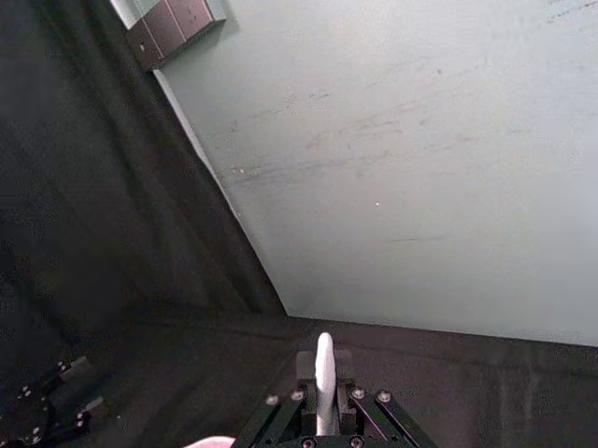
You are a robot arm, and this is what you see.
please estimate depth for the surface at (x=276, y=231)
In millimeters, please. 951 millimeters
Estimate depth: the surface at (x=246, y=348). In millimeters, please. 563 millimeters
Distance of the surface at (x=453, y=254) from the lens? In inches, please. 28.7 inches
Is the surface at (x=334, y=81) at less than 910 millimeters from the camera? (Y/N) Y
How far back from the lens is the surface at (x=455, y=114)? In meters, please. 0.586 meters
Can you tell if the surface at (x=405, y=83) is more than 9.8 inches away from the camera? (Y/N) Y
